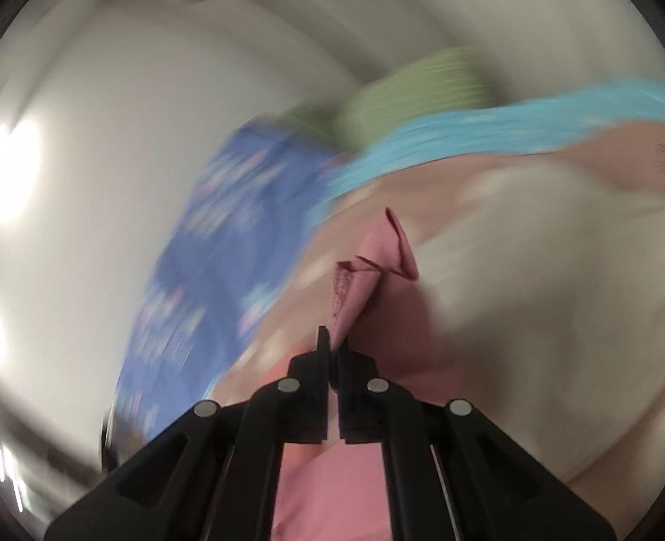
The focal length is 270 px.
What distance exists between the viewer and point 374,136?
29.75 inches

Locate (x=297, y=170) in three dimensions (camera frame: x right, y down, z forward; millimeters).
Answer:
(-120, -348, 875)

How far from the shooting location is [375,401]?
0.245ft

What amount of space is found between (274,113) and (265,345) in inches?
41.71

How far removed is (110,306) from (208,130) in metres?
0.931

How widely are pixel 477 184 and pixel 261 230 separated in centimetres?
72.4

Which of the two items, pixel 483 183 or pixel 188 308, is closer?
pixel 483 183

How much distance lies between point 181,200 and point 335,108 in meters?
0.806

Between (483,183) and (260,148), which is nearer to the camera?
(483,183)

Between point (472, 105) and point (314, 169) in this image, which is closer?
point (472, 105)

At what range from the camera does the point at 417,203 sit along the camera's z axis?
41.8cm

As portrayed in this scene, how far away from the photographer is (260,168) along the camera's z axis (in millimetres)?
896

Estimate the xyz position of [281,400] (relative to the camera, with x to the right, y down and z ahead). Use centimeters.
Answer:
(-1.5, 4.0, 7.3)

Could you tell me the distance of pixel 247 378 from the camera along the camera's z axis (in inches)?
22.40

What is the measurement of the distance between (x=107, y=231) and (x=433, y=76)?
1337 mm

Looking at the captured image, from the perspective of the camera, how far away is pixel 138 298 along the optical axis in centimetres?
95.3

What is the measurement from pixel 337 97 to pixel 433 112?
653 millimetres

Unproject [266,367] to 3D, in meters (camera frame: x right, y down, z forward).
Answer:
(-0.142, 0.211, 0.536)

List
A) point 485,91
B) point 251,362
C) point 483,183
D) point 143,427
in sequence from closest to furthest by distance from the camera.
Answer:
1. point 483,183
2. point 485,91
3. point 251,362
4. point 143,427

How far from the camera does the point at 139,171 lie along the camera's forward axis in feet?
2.929

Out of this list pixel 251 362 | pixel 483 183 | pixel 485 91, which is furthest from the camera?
pixel 251 362

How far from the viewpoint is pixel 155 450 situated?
0.047 metres

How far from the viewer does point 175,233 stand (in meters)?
0.910
